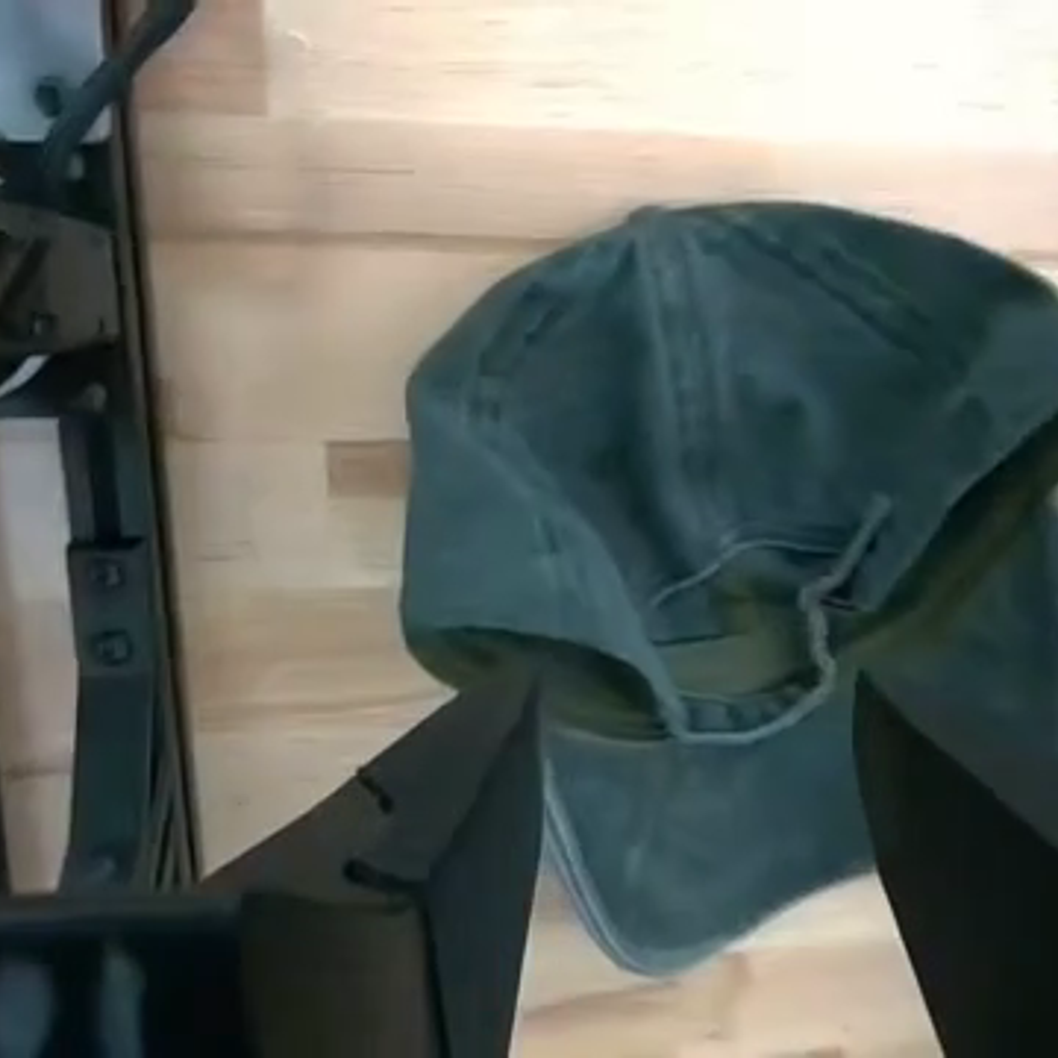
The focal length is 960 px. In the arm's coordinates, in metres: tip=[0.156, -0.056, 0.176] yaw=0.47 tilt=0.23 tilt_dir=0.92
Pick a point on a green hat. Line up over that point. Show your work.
Green hat: at (762, 530)
Going straight down, the gripper lands at: (545, 473)
Error right in the image: about 0.065 m
Error up in the image: about -0.021 m
Image right, in the arm's axes = (cos(yaw), sin(yaw)) = (cos(0.47), sin(0.47)) = (0.892, 0.453)
Image up, in the arm's axes = (-sin(yaw), cos(yaw)) = (-0.453, 0.892)
Move = error right * image right + error up * image up = 0.065 * (0.892, 0.453) + (-0.021) * (-0.453, 0.892) = (0.067, 0.011) m
New position = tip + move = (0.156, -0.056) + (0.067, 0.011) = (0.223, -0.045) m
Length of the move = sqrt(0.067^2 + 0.011^2) = 0.068 m
Already lined up (within 0.02 m)? 0.068 >= 0.02, so no
